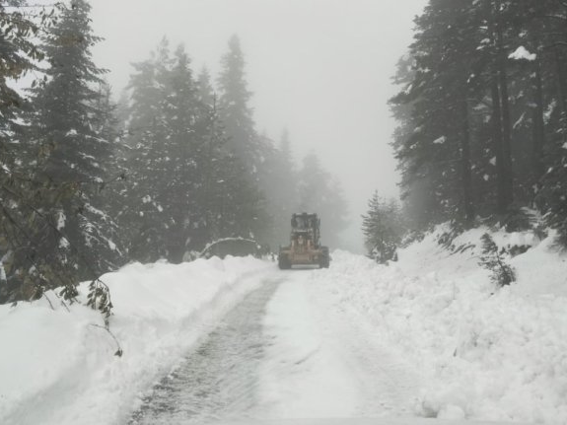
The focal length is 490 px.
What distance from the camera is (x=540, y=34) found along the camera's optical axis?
13468mm

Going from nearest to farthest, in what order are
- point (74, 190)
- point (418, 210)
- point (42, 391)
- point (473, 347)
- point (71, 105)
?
point (74, 190) < point (42, 391) < point (473, 347) < point (71, 105) < point (418, 210)

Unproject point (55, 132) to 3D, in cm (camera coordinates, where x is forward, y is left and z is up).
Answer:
(1562, 729, 256)

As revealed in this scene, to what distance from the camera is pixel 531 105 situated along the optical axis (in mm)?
21621

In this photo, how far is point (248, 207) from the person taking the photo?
101 ft

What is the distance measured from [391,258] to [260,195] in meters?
10.3

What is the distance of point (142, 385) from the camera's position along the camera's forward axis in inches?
221

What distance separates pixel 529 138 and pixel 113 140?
21.0 metres

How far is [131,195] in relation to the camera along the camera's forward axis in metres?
24.1

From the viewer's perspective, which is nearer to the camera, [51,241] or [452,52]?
[51,241]

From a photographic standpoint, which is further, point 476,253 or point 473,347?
point 476,253

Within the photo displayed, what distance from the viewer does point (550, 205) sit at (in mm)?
14488

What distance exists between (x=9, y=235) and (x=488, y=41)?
18.6 m

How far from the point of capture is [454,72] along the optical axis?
19.6m

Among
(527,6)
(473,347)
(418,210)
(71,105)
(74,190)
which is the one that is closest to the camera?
(74,190)

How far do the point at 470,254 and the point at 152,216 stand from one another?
48.0 ft

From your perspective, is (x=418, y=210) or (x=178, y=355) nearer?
(x=178, y=355)

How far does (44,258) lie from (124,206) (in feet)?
69.1

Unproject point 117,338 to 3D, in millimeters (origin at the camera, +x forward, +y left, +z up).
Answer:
(6595, 2235, -1702)

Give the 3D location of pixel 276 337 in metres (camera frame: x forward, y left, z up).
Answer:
(8.19, 0.12, -2.09)

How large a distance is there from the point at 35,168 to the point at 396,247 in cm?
2980

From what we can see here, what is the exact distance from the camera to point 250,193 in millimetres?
30785

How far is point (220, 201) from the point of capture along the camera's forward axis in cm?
2810
